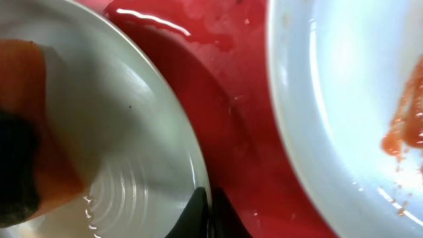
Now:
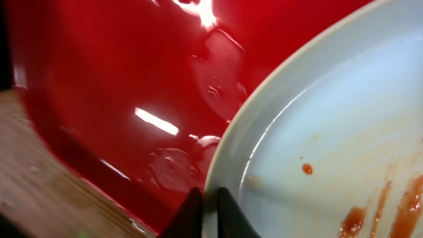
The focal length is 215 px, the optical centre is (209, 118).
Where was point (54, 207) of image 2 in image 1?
out of view
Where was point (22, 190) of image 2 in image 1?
out of view
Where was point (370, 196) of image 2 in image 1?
out of view
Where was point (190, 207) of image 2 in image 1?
on the gripper
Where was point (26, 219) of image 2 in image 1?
out of view
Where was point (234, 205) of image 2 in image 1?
on the gripper
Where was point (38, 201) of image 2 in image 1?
out of view
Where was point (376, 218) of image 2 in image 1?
out of view
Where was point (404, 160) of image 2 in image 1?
out of view
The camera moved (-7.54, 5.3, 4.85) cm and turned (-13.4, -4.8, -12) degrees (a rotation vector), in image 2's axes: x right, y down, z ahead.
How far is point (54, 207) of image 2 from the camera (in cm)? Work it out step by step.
Match in image 1: out of view, so can't triangulate
Depth by eye ~ 22.8 cm
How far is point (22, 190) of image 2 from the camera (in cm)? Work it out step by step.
Match in image 1: out of view, so can't triangulate
Depth by eye ~ 25.0 cm
